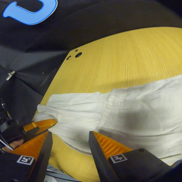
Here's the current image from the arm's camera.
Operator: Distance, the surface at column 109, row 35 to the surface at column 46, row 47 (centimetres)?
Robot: 47
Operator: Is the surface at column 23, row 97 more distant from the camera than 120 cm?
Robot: no
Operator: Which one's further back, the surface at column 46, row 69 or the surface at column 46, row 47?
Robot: surface at column 46, row 69
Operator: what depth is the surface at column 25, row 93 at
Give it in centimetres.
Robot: 81
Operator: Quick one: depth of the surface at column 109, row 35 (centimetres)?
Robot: 51
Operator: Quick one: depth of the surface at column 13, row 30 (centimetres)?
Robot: 38
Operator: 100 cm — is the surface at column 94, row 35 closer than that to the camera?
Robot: yes
